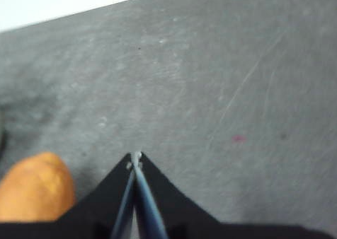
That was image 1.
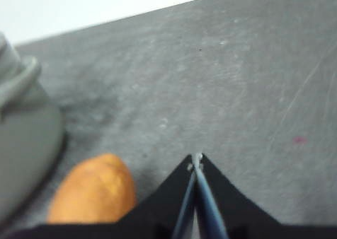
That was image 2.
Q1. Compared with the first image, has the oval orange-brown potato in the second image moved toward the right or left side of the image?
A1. Right.

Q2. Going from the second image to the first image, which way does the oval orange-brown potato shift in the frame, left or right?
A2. Left.

